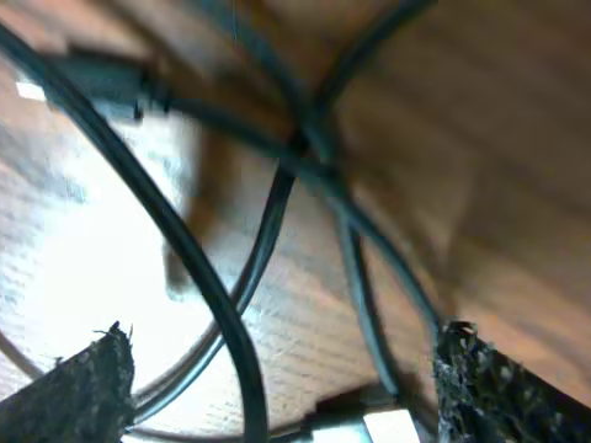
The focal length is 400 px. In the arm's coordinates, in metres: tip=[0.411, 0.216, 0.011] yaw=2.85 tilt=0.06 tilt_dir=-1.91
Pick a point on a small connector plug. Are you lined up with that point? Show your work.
Small connector plug: at (107, 81)
Going straight down, the gripper lands at: (276, 316)
Offset right in the picture ≈ -0.037 m
Offset up in the picture ≈ 0.064 m
Picture right, in the arm's axes = (cos(yaw), sin(yaw)) = (cos(2.85), sin(2.85)) = (-0.958, 0.287)
Picture up, in the arm's axes = (-sin(yaw), cos(yaw)) = (-0.287, -0.958)
Move = offset right × picture right + offset up × picture up = -0.037 × (-0.958, 0.287) + 0.064 × (-0.287, -0.958) = (0.017, -0.072) m
New position = tip + move = (0.411, 0.216) + (0.017, -0.072) = (0.428, 0.144) m
Length of the move = √(0.017² + (-0.072)²) = 0.074 m
Lined up (within 0.02 m)? 0.074 ≥ 0.02, so no
